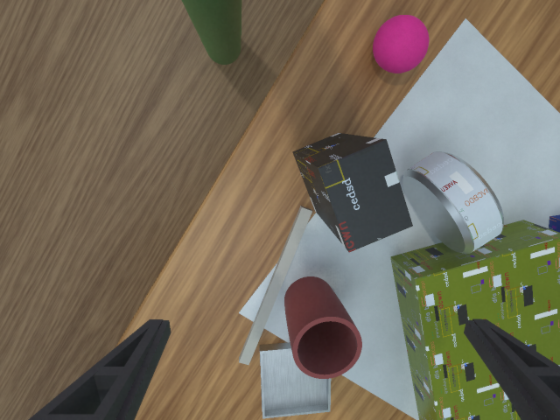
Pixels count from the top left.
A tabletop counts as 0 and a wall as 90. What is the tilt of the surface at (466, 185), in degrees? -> 33 degrees
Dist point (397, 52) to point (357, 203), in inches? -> 5.2 in
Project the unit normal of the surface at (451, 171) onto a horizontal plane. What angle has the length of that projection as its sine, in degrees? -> 54 degrees
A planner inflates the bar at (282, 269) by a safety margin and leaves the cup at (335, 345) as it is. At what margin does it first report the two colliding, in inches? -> 0.3 in
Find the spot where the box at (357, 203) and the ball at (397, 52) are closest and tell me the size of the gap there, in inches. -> 2.4 in
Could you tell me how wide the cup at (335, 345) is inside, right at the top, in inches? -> 1.9 in
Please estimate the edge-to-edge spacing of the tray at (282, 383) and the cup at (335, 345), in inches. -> 0.8 in
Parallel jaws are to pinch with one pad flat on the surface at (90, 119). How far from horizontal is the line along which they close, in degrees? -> 90 degrees
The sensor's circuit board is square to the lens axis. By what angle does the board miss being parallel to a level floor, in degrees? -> 15 degrees
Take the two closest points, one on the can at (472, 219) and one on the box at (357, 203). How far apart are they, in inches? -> 1.4 in
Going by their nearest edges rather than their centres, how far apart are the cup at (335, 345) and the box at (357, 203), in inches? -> 2.5 in
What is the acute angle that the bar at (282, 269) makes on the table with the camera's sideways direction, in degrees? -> 69 degrees
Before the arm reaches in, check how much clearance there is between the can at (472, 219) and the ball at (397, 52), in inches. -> 2.7 in
